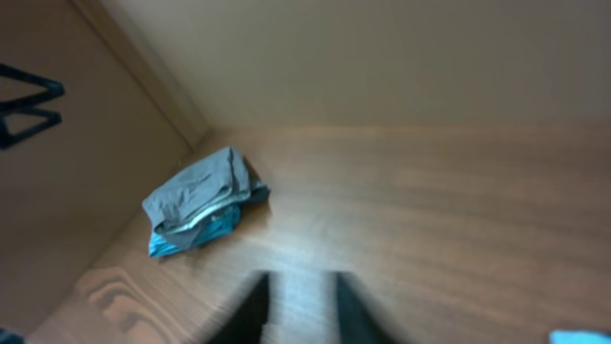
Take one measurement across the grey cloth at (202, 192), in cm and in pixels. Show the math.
Actual size ≈ 25.0 cm
Edge pixels: (155, 232), (242, 160)
Apparent size = √((242 - 155)² + (232 - 160)²) = 113 px
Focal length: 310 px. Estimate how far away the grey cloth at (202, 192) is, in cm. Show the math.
Depth = focal length · actual size / apparent size = 310 · 25.0 / 113 = 68.6 cm
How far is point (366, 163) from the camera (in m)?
0.684
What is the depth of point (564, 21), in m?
0.426
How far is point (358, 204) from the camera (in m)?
0.617
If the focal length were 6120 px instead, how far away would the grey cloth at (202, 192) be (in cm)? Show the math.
Depth = focal length · actual size / apparent size = 6120 · 25.0 / 113 = 1354.0 cm
